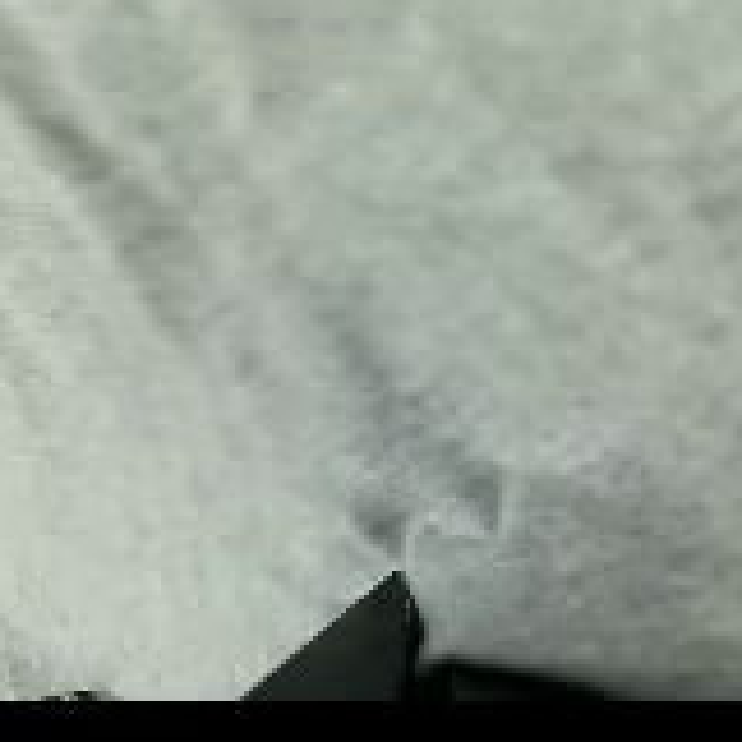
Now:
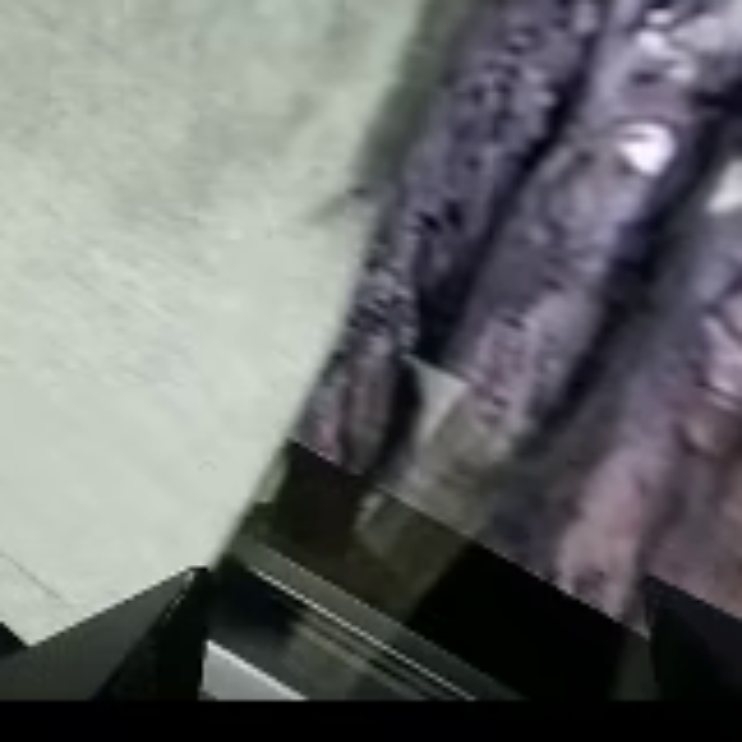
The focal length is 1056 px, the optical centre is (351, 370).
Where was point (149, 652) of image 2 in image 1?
on the gripper
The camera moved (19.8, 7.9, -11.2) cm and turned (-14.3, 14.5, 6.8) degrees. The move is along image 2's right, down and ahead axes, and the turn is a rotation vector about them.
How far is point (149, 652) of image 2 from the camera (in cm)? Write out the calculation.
Same point in image 1: it moves with the camera, so can't triangulate
Depth by eye ≈ 16.3 cm
